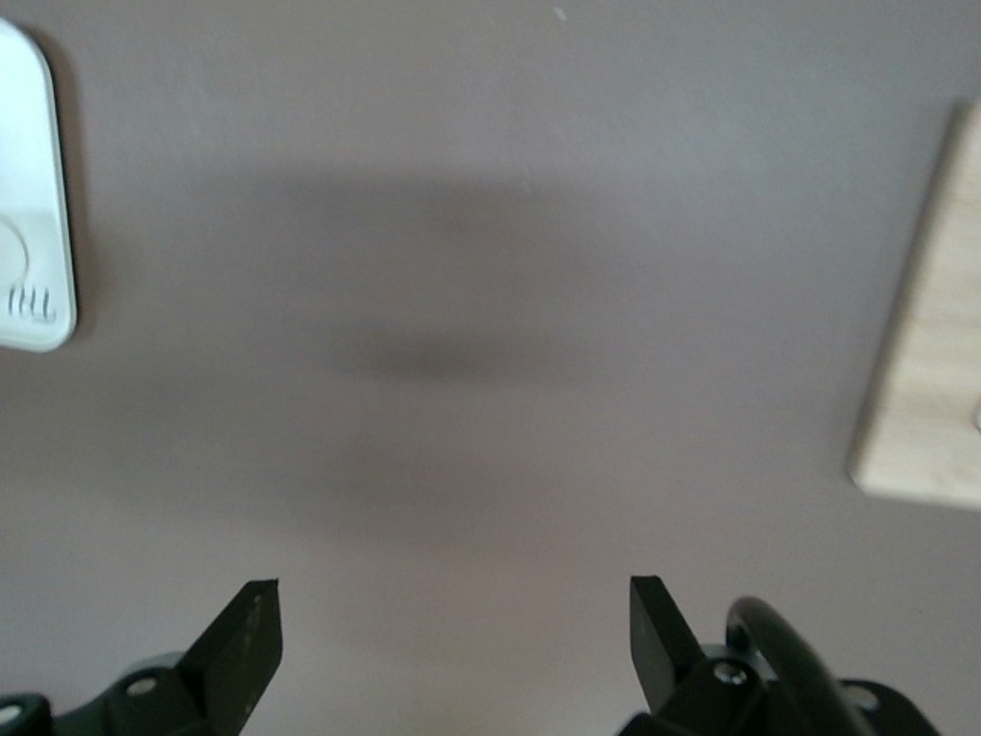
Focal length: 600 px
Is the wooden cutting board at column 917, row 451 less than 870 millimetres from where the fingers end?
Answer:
yes
